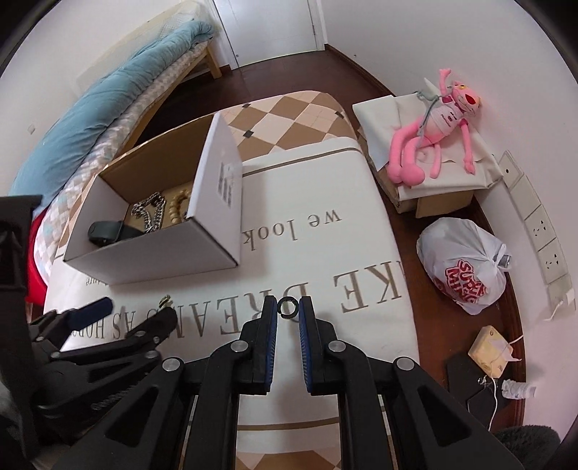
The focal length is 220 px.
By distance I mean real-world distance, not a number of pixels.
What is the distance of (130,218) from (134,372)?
0.729 feet

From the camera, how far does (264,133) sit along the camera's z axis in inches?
9.79

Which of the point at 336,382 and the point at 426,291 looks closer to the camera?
the point at 336,382

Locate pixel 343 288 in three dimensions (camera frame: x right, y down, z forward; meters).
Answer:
(0.040, 0.030, 0.152)

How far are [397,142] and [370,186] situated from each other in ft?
1.453

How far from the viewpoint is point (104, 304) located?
155 millimetres

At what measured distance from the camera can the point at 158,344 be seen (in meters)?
0.116

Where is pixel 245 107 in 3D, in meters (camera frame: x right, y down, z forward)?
(-0.064, -0.213, 0.292)

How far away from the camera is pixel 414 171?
0.402m

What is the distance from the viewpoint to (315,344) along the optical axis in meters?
0.079

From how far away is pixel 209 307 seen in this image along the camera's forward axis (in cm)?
16.5

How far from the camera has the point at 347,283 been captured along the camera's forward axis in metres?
0.153

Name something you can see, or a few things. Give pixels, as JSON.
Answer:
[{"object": "small dark ring", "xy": [288, 307]}]

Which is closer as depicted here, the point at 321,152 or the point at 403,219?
the point at 321,152

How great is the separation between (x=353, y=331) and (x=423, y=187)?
45.7 cm

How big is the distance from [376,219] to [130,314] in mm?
247

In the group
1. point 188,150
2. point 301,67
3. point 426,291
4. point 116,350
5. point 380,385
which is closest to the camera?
point 380,385

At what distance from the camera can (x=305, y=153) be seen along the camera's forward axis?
219 millimetres
